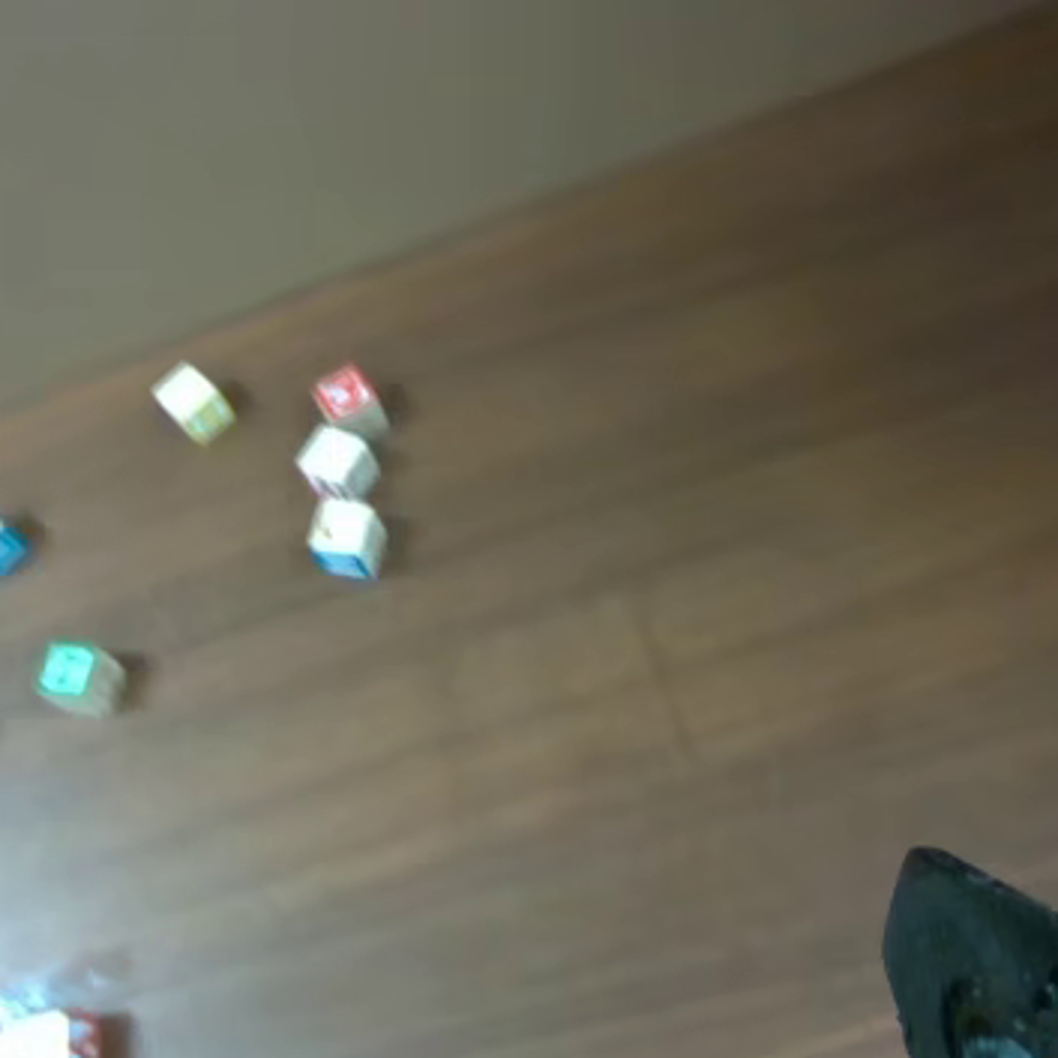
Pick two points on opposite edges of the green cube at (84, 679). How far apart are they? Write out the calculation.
True size ≈ 4.3 cm
Endpoints: (42, 666), (119, 691)
Size in pixels = sqrt((119 - 42)^2 + (691 - 666)^2) = 81 px
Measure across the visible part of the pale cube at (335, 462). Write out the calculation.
True size ≈ 4.3 cm
Endpoints: (308, 444), (370, 486)
Size in pixels = sqrt((370 - 308)^2 + (486 - 444)^2) = 75 px
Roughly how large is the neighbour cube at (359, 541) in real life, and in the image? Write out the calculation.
True size ≈ 4.1 cm
Endpoints: (313, 529), (386, 548)
Size in pixels = sqrt((386 - 313)^2 + (548 - 529)^2) = 75 px
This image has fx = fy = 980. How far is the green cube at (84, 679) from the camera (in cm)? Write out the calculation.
Depth = focal length * true size / size in pixels = 980 * 4.3 / 81 = 52.0 cm
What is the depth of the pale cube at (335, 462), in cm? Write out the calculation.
Depth = focal length * true size / size in pixels = 980 * 4.3 / 75 = 56.2 cm
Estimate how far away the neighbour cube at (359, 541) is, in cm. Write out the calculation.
Depth = focal length * true size / size in pixels = 980 * 4.1 / 75 = 53.6 cm
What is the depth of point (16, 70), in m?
0.496
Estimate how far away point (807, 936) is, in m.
0.411
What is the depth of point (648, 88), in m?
0.617
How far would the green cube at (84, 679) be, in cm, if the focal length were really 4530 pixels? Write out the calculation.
Depth = focal length * true size / size in pixels = 4530 * 4.3 / 81 = 240.5 cm
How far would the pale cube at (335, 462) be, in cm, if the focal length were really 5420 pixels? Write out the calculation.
Depth = focal length * true size / size in pixels = 5420 * 4.3 / 75 = 310.7 cm
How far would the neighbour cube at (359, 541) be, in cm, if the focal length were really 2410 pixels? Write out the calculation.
Depth = focal length * true size / size in pixels = 2410 * 4.1 / 75 = 131.7 cm
